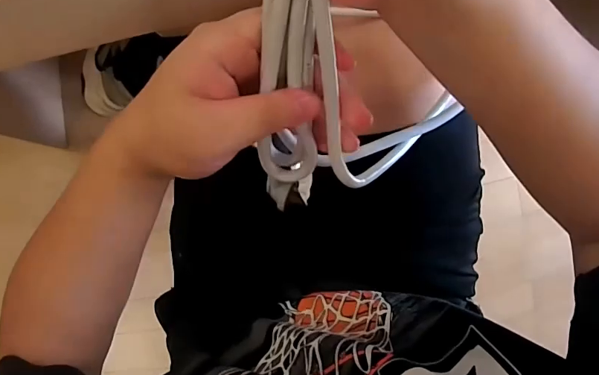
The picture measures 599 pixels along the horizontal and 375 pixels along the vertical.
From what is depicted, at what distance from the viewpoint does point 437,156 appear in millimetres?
427

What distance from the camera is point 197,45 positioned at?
21.6cm

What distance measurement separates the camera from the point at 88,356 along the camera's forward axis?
295 millimetres

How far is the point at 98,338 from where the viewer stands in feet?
0.991

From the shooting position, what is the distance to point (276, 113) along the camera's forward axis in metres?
0.225

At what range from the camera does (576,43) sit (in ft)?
0.584

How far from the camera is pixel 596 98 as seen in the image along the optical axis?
0.178m
